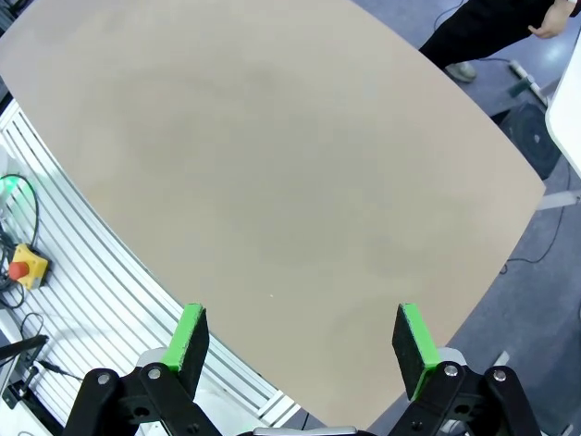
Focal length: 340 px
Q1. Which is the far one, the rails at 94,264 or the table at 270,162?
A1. the rails

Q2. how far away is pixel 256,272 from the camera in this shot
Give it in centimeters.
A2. 49.4 cm

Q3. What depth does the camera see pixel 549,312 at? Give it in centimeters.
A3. 138.5 cm

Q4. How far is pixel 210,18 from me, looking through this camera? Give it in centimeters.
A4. 53.5 cm

